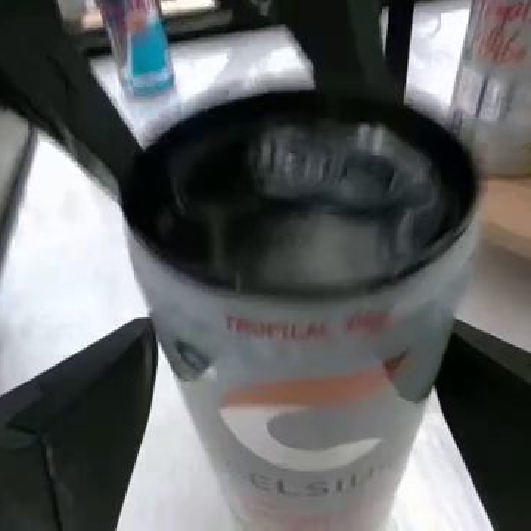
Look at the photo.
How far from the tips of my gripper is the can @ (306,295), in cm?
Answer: 5.0
